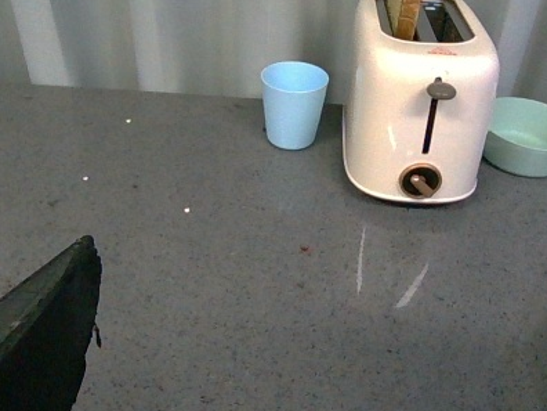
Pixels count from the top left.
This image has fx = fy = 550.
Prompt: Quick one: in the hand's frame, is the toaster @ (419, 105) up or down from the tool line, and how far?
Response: Shift 15.1 cm down.

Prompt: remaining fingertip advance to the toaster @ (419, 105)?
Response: About 36.7 cm.

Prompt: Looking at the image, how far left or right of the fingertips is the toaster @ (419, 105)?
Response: Something like 12.0 cm right.

